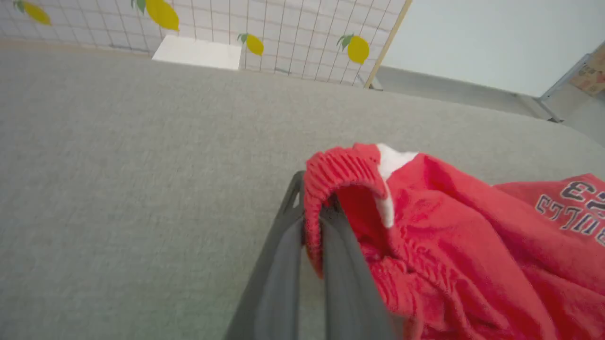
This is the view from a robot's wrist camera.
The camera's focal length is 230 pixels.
From where the picture was taken, pixel 467,318 is about 133 mm away.
Weighing pixel 208,76 against pixel 331,166 for camera distance, the nearer is pixel 331,166.
Comparing how far pixel 481,136 and pixel 165,172 are from the camera, the nearer is pixel 165,172.
Comparing how far pixel 109,148 and pixel 311,138 are from the camera, the nearer is pixel 109,148.
Taking depth into account, pixel 311,138 and pixel 481,136 are 244 mm apart.
